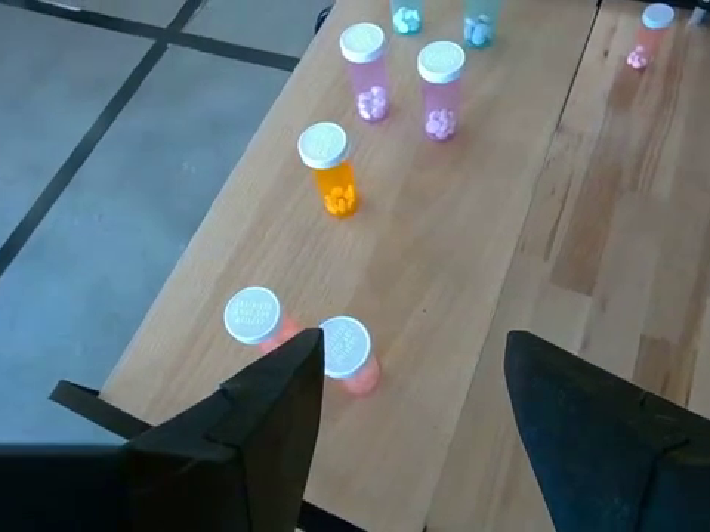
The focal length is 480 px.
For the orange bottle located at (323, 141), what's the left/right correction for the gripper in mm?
left: 41
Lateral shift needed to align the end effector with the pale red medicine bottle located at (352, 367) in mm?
left: 22
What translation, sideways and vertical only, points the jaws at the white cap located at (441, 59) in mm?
right: 23, up: 75
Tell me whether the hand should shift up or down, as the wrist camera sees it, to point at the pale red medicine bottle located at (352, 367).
down
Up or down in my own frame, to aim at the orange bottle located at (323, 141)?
up
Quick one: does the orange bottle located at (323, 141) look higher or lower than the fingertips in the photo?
higher
